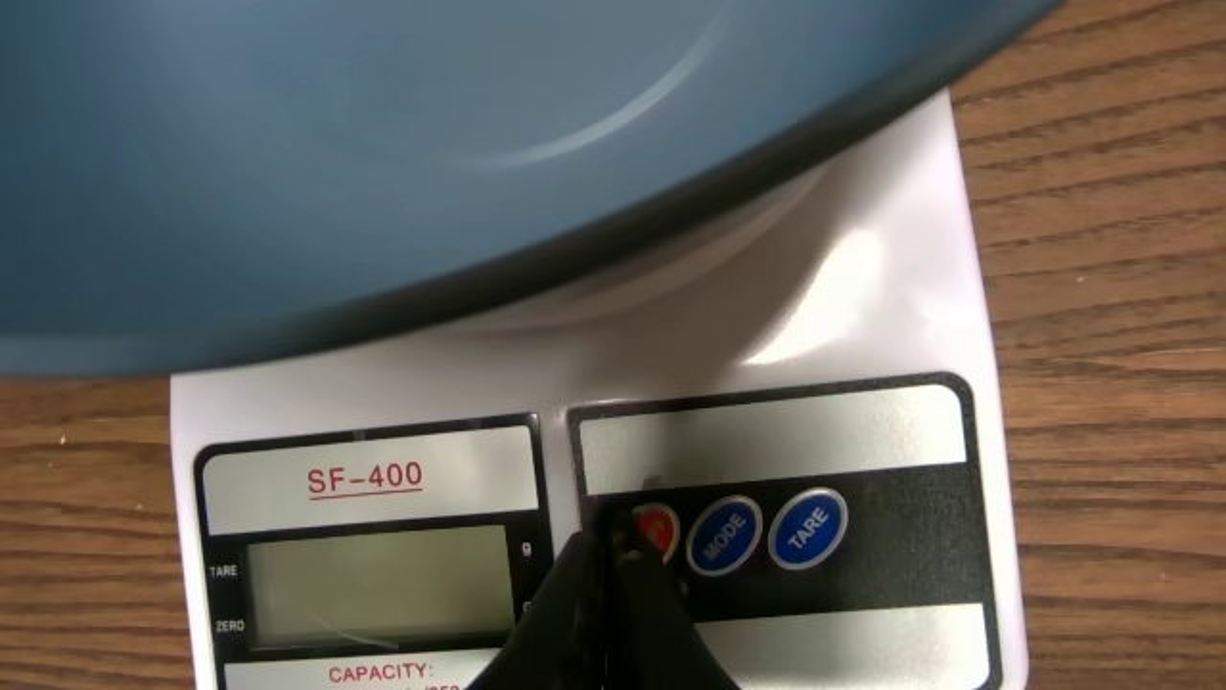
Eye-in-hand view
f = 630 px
Prompt: Suppose the picture is spun 180°: on which side of the red button at [654, 514] does the display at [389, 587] land, left or right?
Response: right

Prompt: With x increasing to the right across the image, is the x-coordinate of the display greater than that of the red button at [654, 514]?
Response: no

